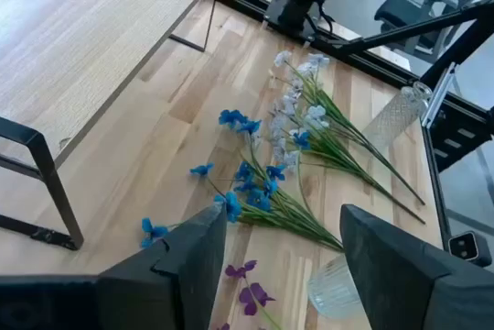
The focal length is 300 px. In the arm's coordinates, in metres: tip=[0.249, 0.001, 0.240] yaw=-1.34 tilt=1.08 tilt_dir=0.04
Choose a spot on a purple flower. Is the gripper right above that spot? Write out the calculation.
Purple flower: at (255, 291)
Spot straight below the gripper: below the image
Gap right in the image ≈ 0.063 m
Gap up in the image ≈ 0.047 m
Image right, in the arm's axes = (cos(yaw), sin(yaw)) = (cos(-1.34), sin(-1.34)) = (0.229, -0.973)
Image up, in the arm's axes = (-sin(yaw), cos(yaw)) = (0.973, 0.229)
Move = gap right × image right + gap up × image up = 0.063 × (0.229, -0.973) + 0.047 × (0.973, 0.229) = (0.060, -0.051) m
Target = tip + move = (0.249, 0.001) + (0.060, -0.051) = (0.309, -0.050) m
Length of the move = √(0.060² + (-0.051)²) = 0.079 m
Lined up (within 0.02 m)? 0.079 ≥ 0.02, so no
